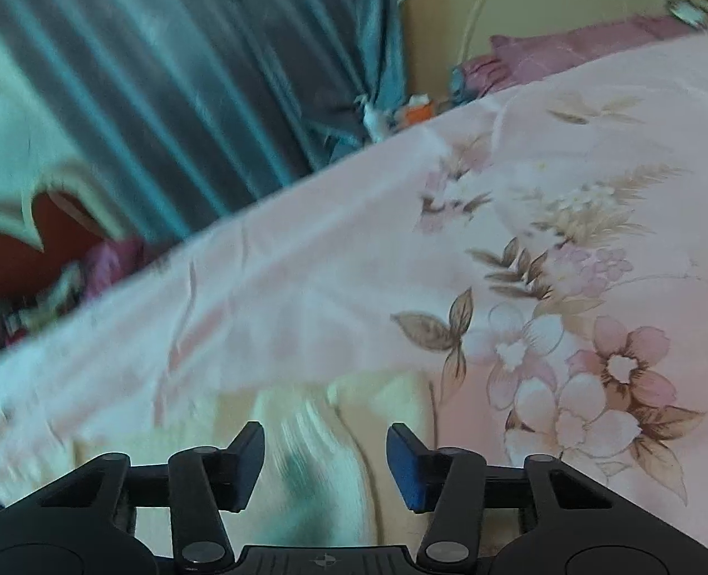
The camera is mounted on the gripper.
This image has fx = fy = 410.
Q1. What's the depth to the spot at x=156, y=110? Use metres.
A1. 1.230 m

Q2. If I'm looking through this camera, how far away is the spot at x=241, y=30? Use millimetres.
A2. 1105 mm

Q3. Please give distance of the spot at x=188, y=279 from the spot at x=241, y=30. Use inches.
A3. 44.1 in

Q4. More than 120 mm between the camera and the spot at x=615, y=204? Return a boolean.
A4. true

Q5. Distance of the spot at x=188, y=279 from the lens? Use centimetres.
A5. 36.6 cm

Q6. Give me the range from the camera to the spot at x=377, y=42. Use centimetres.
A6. 117.1 cm

